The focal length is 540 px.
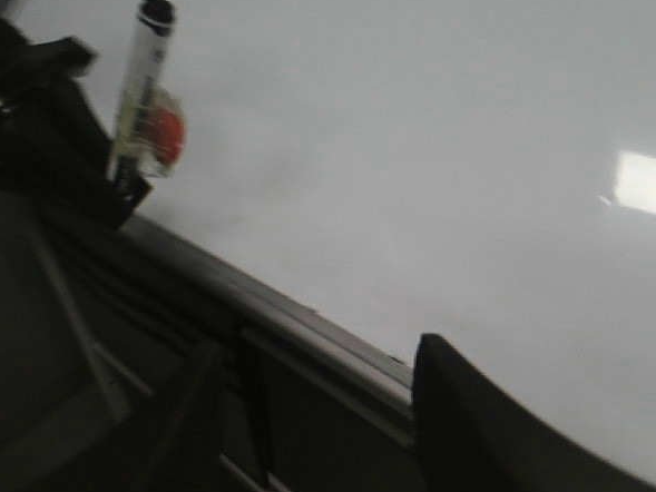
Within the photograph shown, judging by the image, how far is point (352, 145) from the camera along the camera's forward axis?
0.38 meters

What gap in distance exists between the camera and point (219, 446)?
106 millimetres

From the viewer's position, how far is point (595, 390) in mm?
277

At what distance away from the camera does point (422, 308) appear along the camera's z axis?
12.91 inches

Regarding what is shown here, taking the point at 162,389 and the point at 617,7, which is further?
the point at 617,7

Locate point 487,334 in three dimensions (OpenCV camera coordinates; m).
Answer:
(0.089, 0.049, 0.307)

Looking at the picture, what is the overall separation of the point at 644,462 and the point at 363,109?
26.5cm

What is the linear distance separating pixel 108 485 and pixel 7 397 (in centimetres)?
134.3

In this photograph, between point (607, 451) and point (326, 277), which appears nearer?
point (607, 451)

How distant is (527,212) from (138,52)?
0.730 feet

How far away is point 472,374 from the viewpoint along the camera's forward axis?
96 mm

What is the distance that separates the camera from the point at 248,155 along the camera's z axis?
42.5cm

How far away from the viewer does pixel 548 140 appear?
0.32 m

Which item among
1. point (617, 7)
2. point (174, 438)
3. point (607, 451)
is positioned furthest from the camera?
point (617, 7)

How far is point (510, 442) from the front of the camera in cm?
7.5

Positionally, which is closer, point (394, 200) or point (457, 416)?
point (457, 416)

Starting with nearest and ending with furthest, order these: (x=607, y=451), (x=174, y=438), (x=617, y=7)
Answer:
1. (x=174, y=438)
2. (x=607, y=451)
3. (x=617, y=7)

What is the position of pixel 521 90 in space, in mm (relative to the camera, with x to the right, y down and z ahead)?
(119, -95, 336)

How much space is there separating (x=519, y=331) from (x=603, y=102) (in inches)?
5.42

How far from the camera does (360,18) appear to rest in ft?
1.35

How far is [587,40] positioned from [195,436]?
33.0 cm

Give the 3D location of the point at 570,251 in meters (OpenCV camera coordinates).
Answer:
(0.131, 0.003, 0.299)

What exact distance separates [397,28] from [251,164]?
0.15 meters
